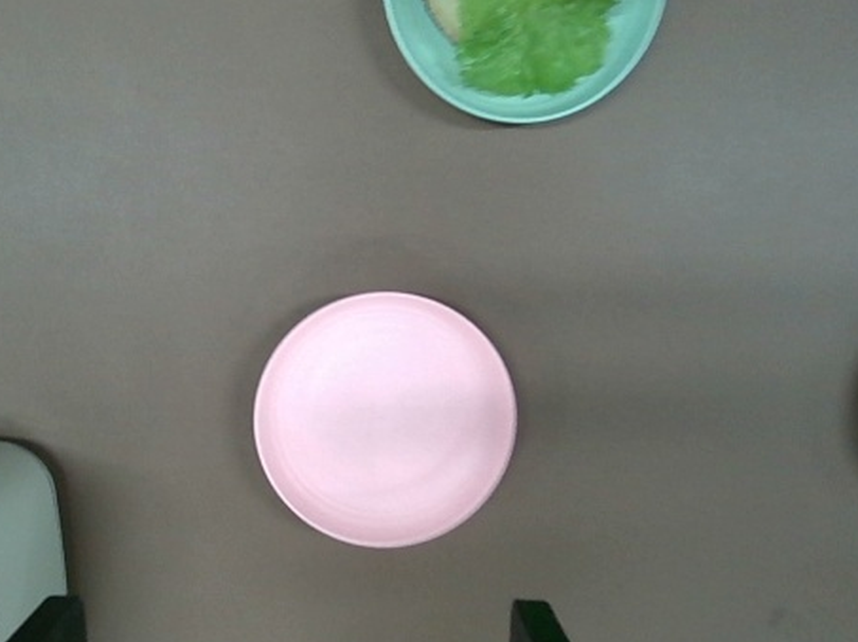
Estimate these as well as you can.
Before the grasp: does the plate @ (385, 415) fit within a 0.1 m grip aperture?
No

